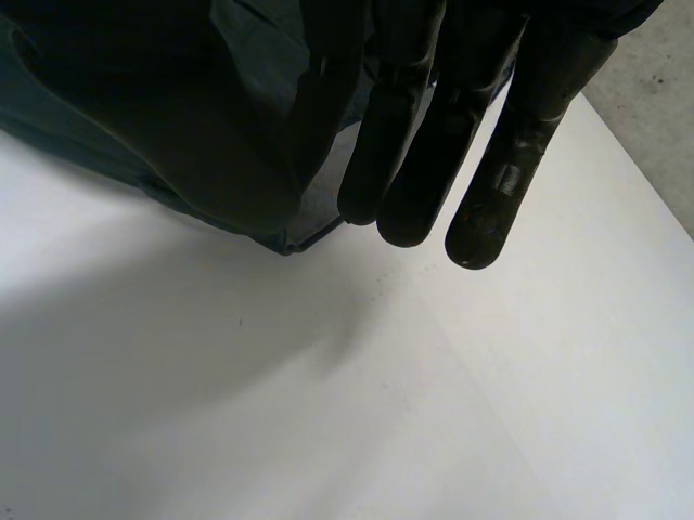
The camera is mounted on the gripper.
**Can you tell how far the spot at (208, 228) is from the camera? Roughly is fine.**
The camera sees the spot at (208, 228) at a depth of 18 cm.

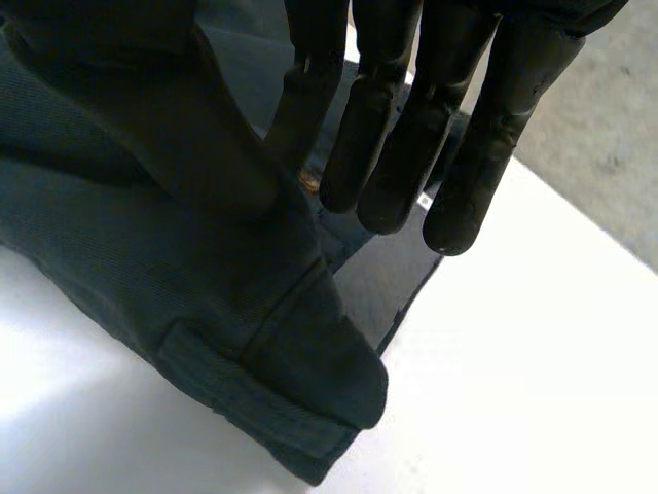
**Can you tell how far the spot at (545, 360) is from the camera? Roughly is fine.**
The camera sees the spot at (545, 360) at a depth of 26 cm.

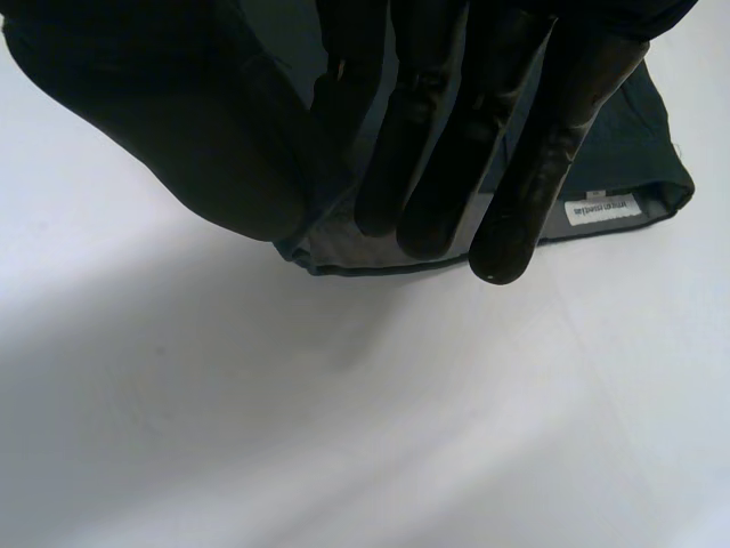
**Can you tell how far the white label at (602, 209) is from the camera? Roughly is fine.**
The camera sees the white label at (602, 209) at a depth of 32 cm.

